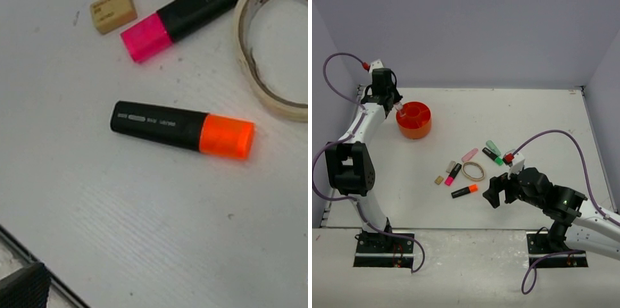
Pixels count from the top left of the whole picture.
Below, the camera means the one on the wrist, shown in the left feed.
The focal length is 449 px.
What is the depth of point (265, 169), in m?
0.301
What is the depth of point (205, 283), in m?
0.304
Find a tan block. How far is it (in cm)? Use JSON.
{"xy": [113, 10], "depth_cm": 34.0}
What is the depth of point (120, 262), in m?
0.326
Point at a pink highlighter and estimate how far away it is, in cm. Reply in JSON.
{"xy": [191, 9], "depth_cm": 31.7}
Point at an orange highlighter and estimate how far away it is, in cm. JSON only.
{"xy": [181, 130], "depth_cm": 30.7}
